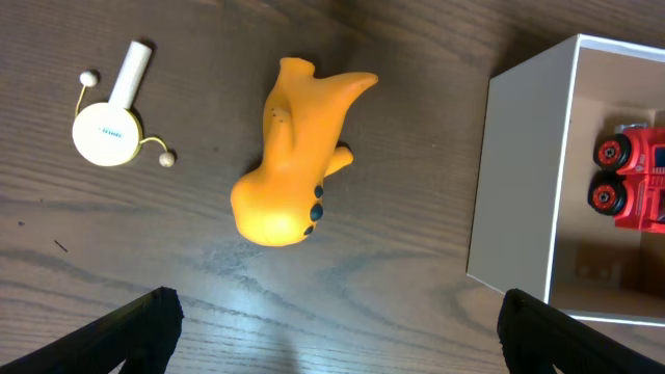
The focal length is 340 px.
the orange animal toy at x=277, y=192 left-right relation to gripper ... Left.
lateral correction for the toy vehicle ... Right: 26 centimeters.
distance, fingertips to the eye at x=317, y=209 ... 15 centimeters.
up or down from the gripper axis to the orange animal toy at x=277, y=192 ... Down.
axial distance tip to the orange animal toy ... 14 centimeters.
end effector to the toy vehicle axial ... 20 centimeters.
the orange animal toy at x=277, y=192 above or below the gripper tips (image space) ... Above.
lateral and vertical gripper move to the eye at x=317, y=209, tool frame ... Left: 1 centimeter / down: 5 centimeters.
